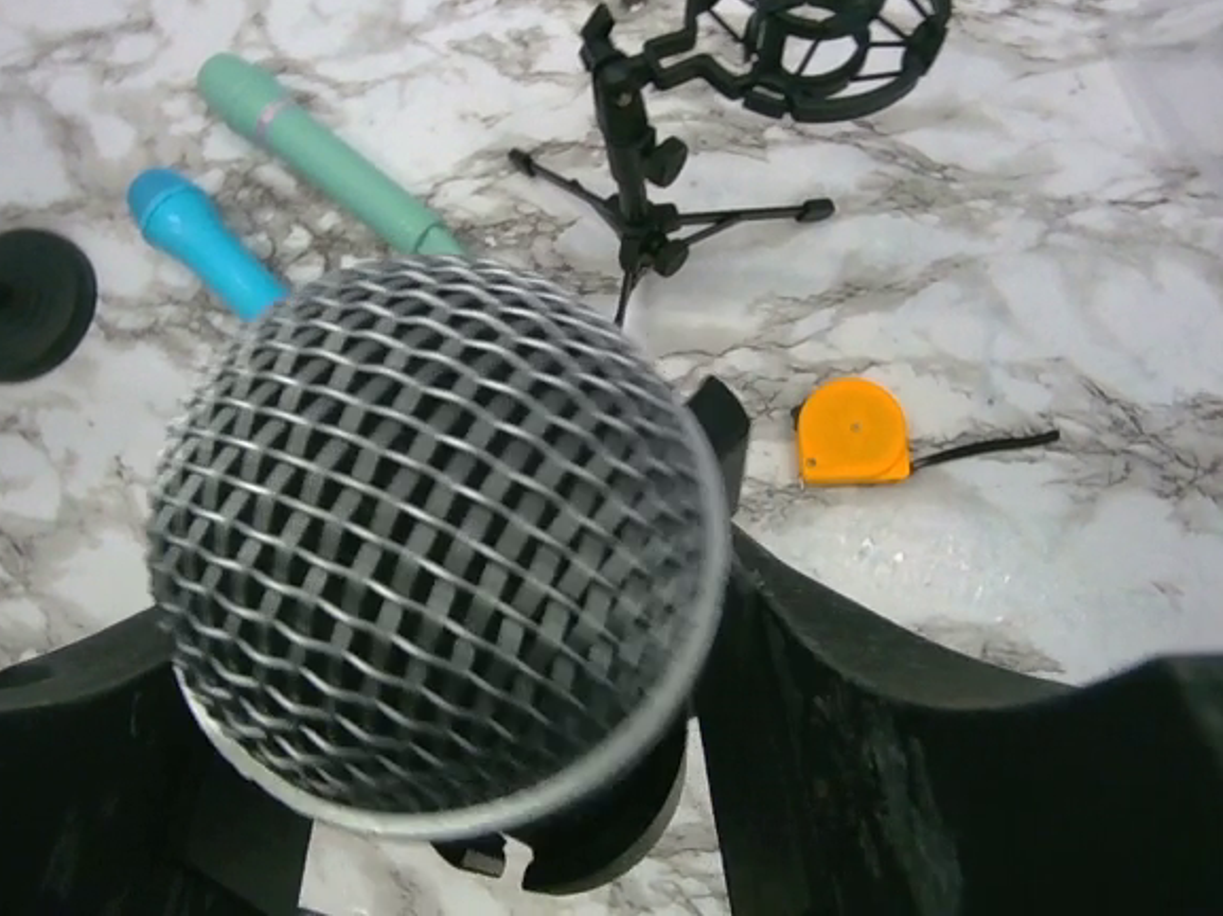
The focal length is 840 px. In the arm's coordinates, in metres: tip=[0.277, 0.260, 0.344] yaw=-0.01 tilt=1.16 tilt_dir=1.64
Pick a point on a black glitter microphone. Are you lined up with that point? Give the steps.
Black glitter microphone: pixel (439, 529)
Where the gripper would land if lowered straight down: (516, 521)
Error right in the image: about 0.006 m, after correcting for the viewing angle (in raw pixels, the point is left of the landing spot)
Error up in the image: about -0.011 m
Image right, in the arm's axes = (cos(yaw), sin(yaw)) = (cos(-0.01), sin(-0.01)) = (1.000, -0.010)
Image up, in the arm's axes = (-sin(yaw), cos(yaw)) = (0.010, 1.000)
Move = error right * image right + error up * image up = 0.006 * (1.000, -0.010) + (-0.011) * (0.010, 1.000) = (0.006, -0.011) m
Goal = tip + move = (0.277, 0.260) + (0.006, -0.011) = (0.283, 0.249) m
Length of the move = sqrt(0.006^2 + (-0.011)^2) = 0.013 m
Lined up (within 0.02 m)? 0.013 < 0.02, so yes
